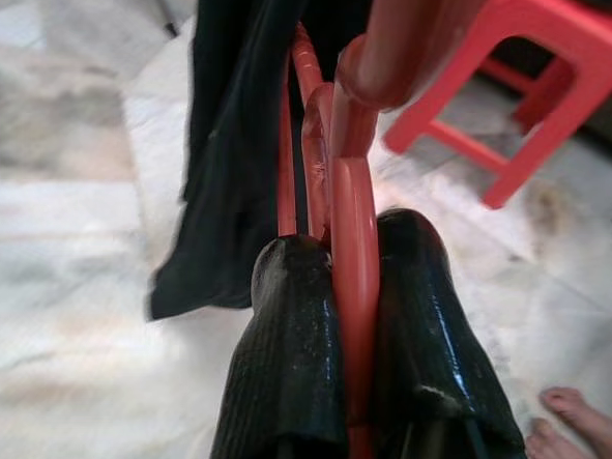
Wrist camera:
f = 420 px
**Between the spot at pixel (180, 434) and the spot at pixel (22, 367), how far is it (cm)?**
~26.2 cm

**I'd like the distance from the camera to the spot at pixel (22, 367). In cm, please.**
~64.7 cm

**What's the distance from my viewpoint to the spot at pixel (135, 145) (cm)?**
~86.2 cm

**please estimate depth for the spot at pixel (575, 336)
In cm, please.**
~89.8 cm

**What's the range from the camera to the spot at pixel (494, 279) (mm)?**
~920 mm

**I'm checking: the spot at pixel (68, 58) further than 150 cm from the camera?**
no

